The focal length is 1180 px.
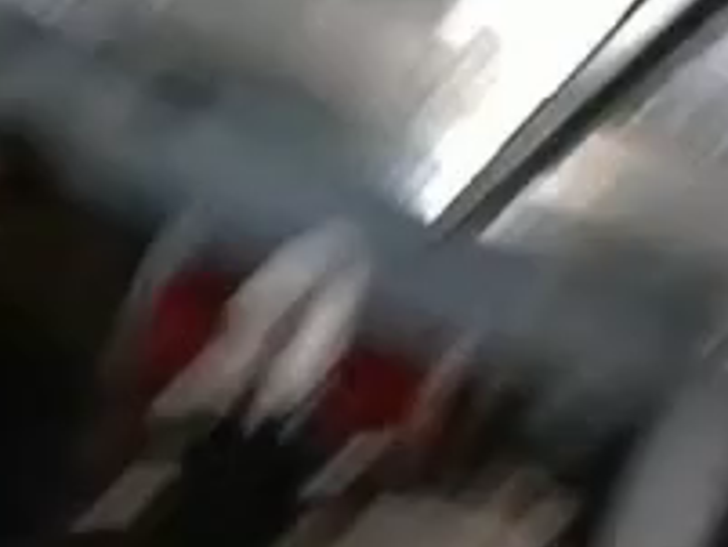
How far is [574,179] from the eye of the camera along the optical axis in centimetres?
382.4

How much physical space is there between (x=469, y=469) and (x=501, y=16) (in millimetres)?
1378

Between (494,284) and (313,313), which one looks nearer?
(313,313)

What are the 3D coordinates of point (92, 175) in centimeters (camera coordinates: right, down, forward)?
(-80.8, -28.5, 373.9)

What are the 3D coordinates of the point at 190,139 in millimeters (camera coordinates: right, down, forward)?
(-528, -408, 3830)

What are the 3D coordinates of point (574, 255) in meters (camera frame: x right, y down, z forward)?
(0.704, -0.059, 3.890)

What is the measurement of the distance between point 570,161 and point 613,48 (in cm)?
58.9

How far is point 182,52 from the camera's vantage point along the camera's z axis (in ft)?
12.712

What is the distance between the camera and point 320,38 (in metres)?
3.742

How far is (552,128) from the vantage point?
11.528 ft

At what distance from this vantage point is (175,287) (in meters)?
3.650

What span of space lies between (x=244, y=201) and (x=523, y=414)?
1114 millimetres

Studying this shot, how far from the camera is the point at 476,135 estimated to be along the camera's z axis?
376.2 centimetres

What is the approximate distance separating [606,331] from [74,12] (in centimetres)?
197.6

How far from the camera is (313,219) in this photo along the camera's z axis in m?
3.819

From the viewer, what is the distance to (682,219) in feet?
12.335

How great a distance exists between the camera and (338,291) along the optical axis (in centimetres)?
354.6

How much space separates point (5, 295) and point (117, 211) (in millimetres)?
597

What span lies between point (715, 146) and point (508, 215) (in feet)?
2.352

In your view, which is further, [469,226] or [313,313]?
[469,226]
